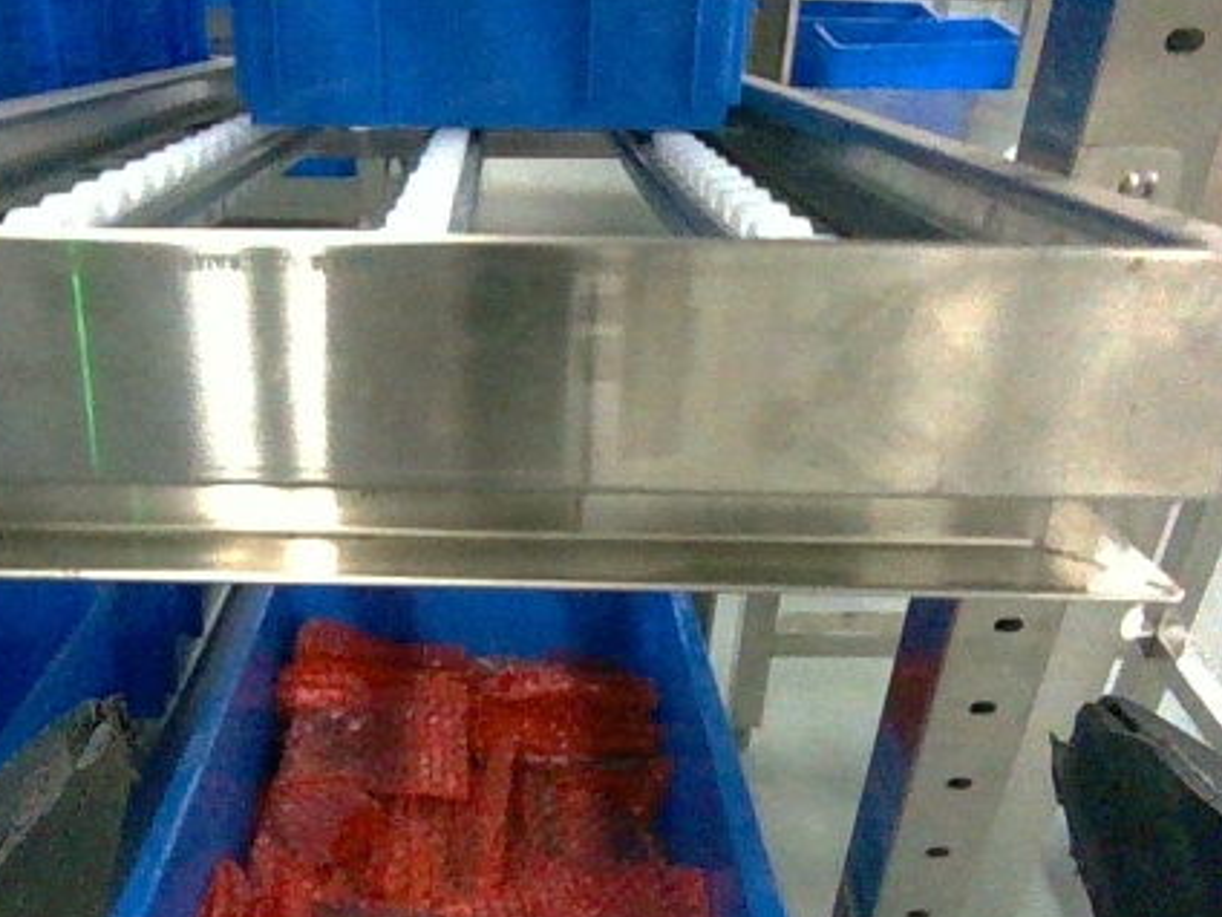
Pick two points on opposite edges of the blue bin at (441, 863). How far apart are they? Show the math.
True span ~ 34.0 cm
Edges: (139, 863), (768, 863)
Span in the image = 768 - 139 = 629 px
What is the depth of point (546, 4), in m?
0.714
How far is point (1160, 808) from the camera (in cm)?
8.7
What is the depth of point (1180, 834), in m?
0.085
